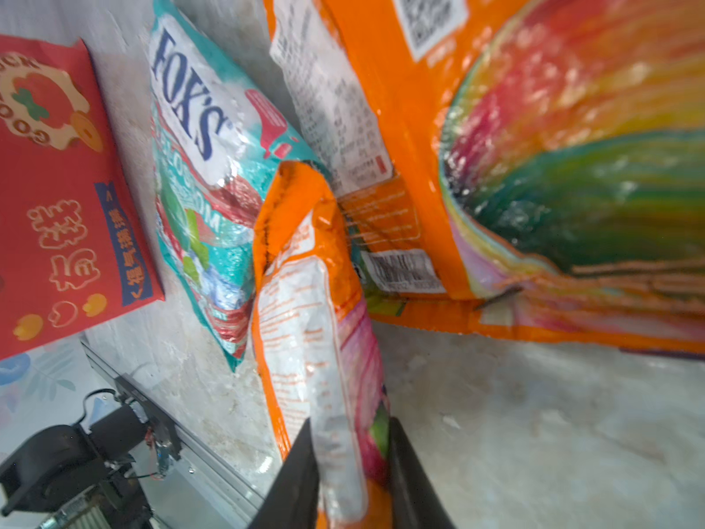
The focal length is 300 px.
How far from the camera would you say the orange packet near <313, 321> is, in centimeters? Just the number.
Answer:
7.8
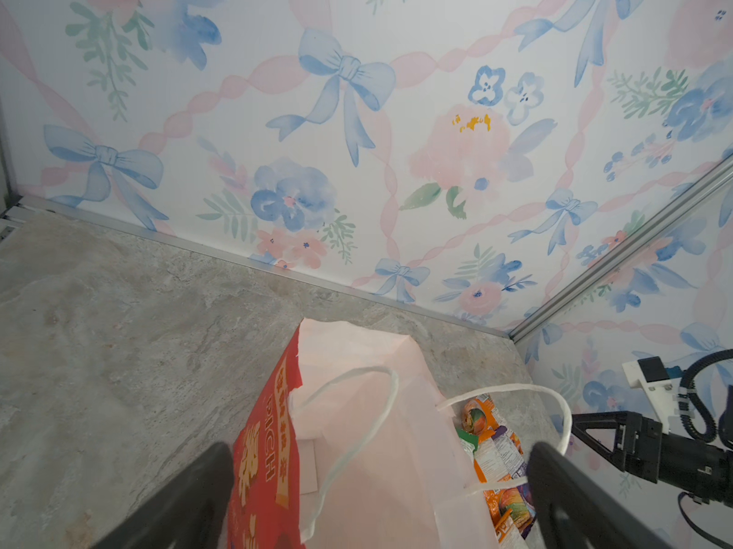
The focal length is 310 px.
How far from the camera would you say the spot at pixel <501, 131> is, in centimeters? Just the number.
Answer:
55.3
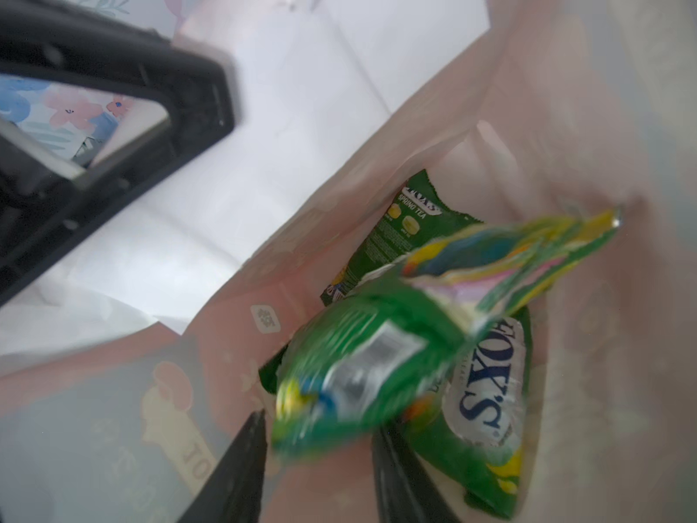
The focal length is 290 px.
How far from the camera would you say the spot at pixel <182, 274> is, in centimeters? Just the number.
Answer:
8.8
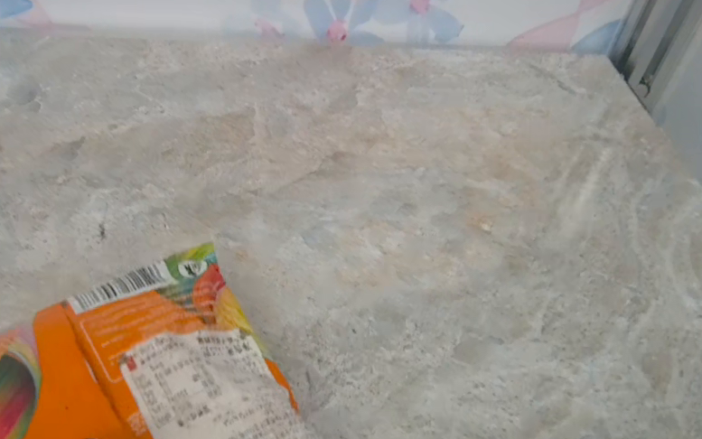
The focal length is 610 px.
How far from the camera would you say the orange packet near <213, 431> is, in centimeters? Just the number.
Answer:
16.4
